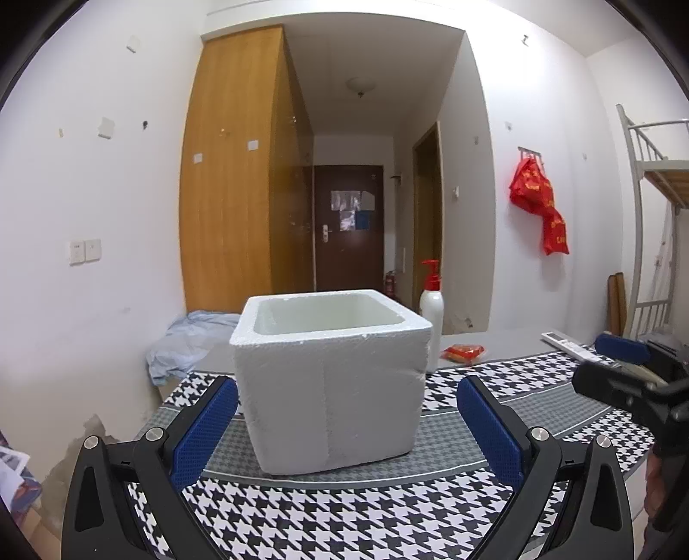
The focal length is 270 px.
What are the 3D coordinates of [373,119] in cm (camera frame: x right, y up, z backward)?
(35.2, 236.1, -287.4)

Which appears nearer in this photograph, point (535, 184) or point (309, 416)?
point (309, 416)

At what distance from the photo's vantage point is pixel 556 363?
16.65 inches

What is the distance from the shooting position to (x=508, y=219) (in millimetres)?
1275

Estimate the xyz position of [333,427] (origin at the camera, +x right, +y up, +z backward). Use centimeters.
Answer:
(-1.2, -11.9, -22.8)

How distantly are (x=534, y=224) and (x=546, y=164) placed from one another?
1.487 ft

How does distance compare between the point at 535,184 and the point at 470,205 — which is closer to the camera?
the point at 535,184

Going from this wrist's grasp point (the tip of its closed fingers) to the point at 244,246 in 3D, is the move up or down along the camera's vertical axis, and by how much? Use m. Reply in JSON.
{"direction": "up", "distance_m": 0.334}

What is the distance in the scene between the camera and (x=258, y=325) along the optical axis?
0.257 meters

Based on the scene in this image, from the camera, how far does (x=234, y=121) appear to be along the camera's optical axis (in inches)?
46.91

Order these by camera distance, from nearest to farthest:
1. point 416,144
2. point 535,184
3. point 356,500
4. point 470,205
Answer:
point 356,500, point 535,184, point 470,205, point 416,144

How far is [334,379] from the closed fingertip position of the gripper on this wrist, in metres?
0.091

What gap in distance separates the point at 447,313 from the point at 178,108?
8.045 ft

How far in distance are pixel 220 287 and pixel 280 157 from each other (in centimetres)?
93.0

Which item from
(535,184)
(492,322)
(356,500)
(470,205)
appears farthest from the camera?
(470,205)

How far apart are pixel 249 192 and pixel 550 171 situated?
6.188 feet

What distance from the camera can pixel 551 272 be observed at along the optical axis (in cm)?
135.6

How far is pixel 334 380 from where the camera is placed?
21.5 centimetres

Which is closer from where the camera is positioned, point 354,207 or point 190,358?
point 190,358

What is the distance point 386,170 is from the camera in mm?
3622

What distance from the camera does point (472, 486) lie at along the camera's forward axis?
20.4 centimetres

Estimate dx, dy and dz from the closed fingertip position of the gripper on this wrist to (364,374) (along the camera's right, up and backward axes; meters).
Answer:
(0.015, -0.029, -0.092)

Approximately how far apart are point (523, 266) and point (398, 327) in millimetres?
1530

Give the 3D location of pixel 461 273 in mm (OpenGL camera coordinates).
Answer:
(829, 188, -1779)

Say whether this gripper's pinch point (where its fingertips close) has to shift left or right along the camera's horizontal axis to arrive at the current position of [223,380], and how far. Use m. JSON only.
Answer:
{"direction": "left", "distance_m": 0.052}

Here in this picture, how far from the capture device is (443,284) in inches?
83.38

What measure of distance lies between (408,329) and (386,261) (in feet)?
12.519
